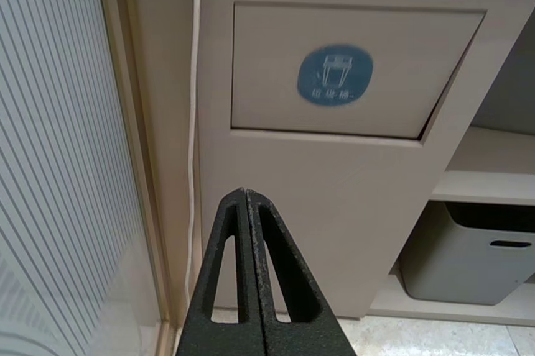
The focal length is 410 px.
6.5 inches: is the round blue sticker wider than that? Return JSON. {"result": false}
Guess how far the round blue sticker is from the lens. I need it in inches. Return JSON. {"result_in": 22}
